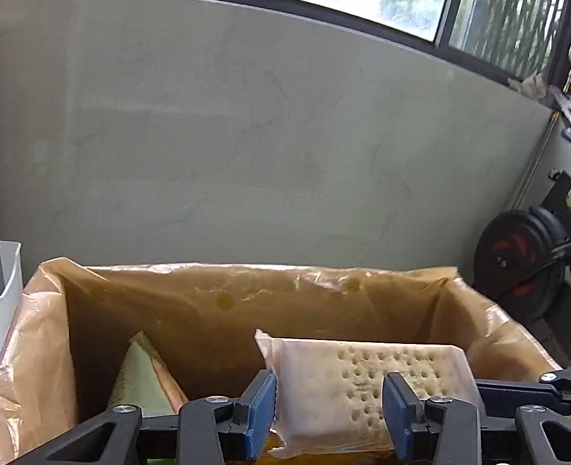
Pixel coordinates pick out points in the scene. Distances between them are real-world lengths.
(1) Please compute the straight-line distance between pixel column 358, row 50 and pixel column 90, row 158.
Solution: 3.0 ft
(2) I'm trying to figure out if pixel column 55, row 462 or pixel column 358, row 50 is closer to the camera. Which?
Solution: pixel column 55, row 462
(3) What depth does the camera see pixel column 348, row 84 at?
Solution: 4.4 ft
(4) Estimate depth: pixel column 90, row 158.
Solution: 3.9 ft
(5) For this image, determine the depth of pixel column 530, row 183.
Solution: 5.5 ft
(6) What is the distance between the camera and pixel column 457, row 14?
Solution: 4.8 ft
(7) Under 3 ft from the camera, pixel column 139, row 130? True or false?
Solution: false
